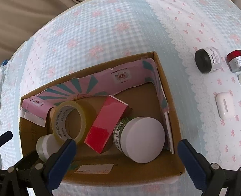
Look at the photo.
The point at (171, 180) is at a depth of 11.2 cm.
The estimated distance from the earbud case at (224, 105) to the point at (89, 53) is 38.4 cm.
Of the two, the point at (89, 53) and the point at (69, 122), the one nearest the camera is the point at (69, 122).
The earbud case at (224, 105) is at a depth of 19.2 cm.
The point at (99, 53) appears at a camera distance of 31.5 cm.
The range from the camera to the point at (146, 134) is 16.5 cm.
